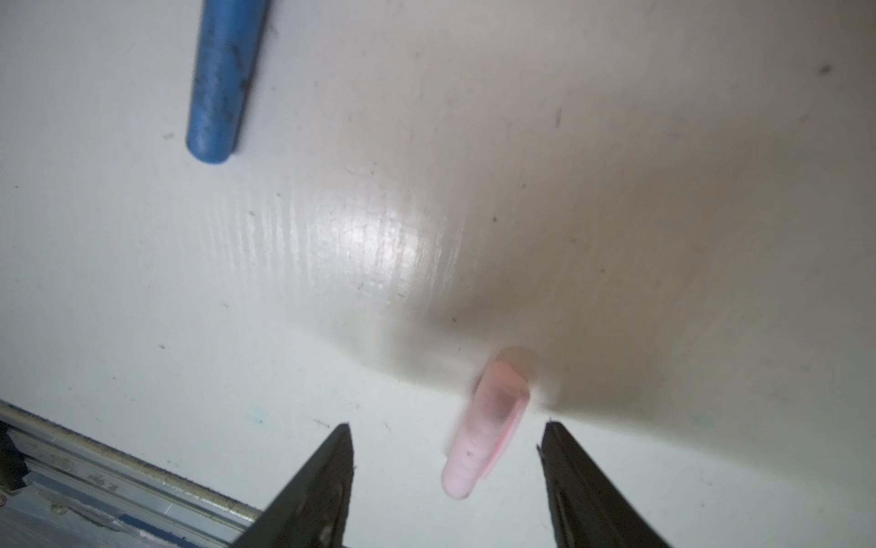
the pink pen cap depth:
10.3 centimetres.
width of the pink pen cap:
1.7 centimetres.
